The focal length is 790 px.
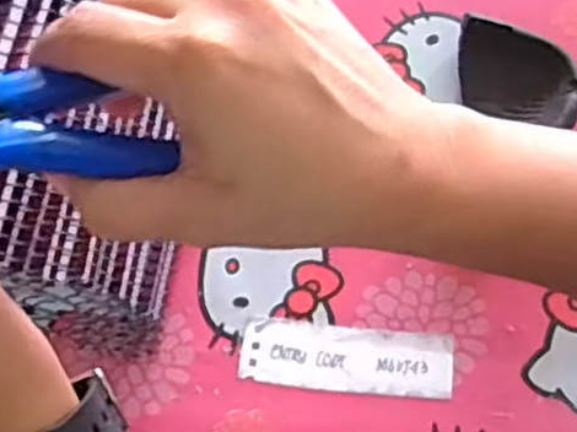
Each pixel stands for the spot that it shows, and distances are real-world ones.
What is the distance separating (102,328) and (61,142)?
164 millimetres

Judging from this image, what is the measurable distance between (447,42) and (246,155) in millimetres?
267

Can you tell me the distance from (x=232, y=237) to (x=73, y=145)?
0.162 ft

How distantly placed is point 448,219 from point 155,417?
0.24 meters

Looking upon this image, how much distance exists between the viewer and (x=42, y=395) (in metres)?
0.26

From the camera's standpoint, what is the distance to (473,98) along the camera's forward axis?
16.73 inches

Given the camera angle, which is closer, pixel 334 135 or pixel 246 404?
pixel 334 135

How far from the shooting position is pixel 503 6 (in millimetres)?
451

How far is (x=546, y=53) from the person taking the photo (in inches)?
16.23

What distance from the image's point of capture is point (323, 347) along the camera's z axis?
40.9cm

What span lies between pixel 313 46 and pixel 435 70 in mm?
240

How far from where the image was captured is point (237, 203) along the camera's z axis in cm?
22.2

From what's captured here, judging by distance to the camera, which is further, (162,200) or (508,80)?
(508,80)

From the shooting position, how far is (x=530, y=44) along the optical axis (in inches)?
16.34

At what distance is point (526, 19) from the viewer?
449 mm

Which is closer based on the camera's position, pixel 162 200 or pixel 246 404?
pixel 162 200

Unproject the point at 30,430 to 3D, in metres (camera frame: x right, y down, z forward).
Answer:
(-0.074, 0.063, 0.252)

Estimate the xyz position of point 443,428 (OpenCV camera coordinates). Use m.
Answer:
(0.076, 0.103, 0.384)

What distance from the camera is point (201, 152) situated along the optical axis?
22.0 centimetres

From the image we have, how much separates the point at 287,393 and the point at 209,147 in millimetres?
216

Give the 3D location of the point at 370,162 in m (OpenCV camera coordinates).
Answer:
(0.023, -0.015, 0.223)
